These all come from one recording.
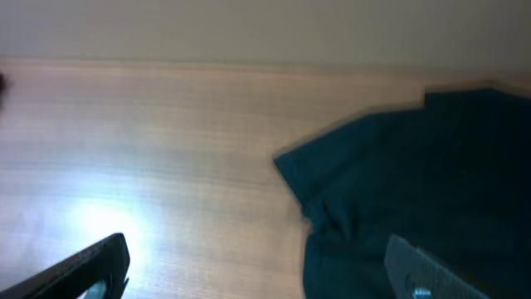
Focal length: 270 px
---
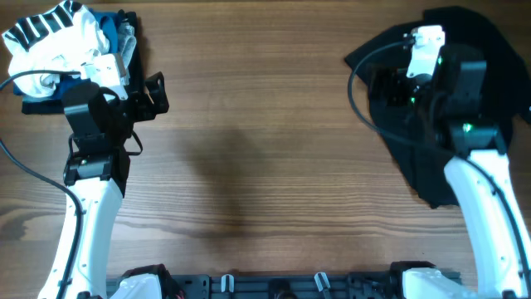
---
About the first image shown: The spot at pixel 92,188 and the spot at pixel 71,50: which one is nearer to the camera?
The spot at pixel 92,188, by the look of it.
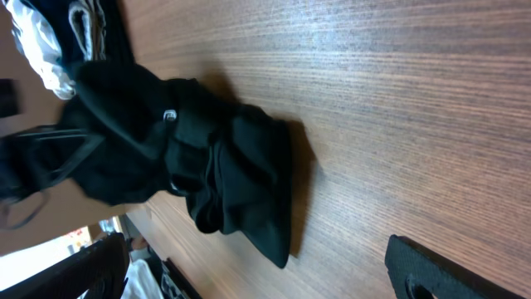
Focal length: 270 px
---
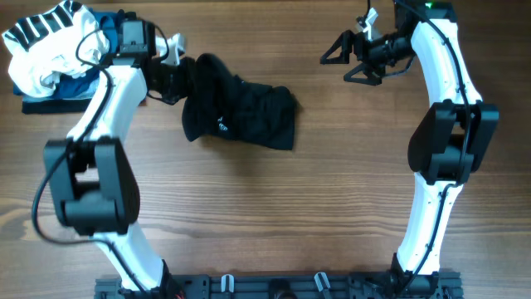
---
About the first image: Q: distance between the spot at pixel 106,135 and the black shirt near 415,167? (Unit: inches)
Around 18.7 inches, point to point.
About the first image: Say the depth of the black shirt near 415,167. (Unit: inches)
That's 14.2 inches.
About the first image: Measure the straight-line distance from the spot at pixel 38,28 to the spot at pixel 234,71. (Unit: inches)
~14.5 inches
